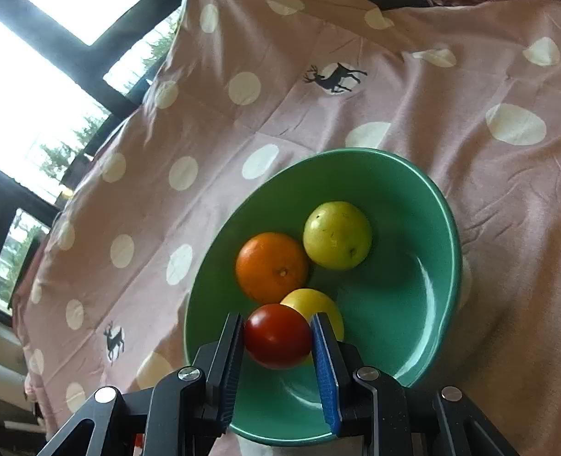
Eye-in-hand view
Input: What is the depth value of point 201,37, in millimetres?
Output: 491 mm.
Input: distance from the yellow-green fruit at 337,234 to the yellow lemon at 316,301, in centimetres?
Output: 4.9 cm.
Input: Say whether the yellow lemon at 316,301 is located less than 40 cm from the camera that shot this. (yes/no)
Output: Yes.
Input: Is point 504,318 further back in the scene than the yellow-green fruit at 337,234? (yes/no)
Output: No.
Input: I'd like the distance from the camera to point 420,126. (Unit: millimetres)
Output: 256 mm.
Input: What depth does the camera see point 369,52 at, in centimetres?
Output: 38.8 cm.
